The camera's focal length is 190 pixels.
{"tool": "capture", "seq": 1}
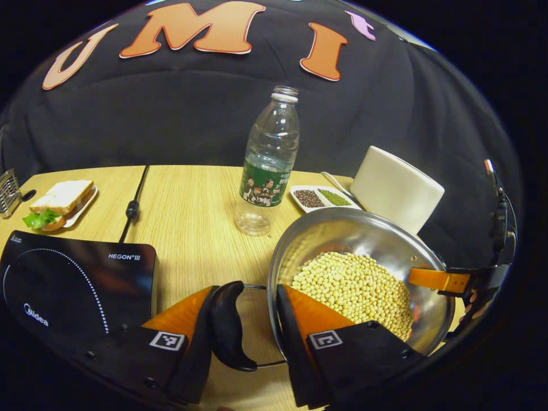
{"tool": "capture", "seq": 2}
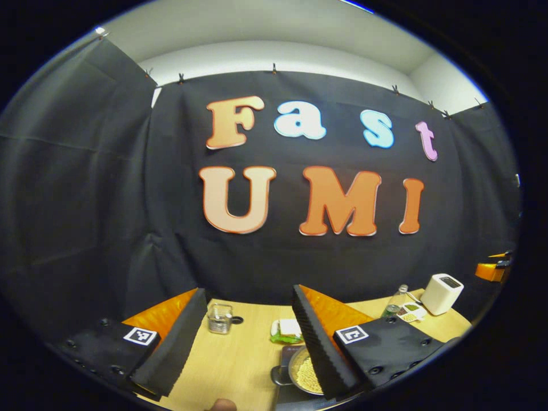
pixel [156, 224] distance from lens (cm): 67.0
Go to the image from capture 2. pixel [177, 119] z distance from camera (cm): 73.3
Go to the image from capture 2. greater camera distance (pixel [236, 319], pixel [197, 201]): pixel [197, 201]
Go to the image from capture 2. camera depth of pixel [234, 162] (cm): 73.2
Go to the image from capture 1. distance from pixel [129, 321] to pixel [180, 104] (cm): 49.1
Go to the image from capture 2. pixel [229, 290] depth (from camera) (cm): 72.4
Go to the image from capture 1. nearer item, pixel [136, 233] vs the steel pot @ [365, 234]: pixel [136, 233]
